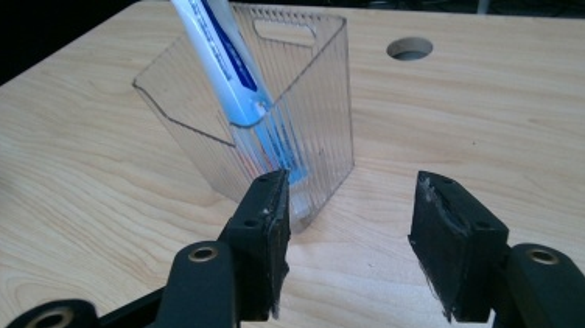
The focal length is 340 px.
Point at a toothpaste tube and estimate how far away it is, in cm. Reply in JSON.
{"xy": [207, 17], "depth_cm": 19.8}
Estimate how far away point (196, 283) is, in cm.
6.2
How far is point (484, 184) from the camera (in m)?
0.241
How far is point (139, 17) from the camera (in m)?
0.574
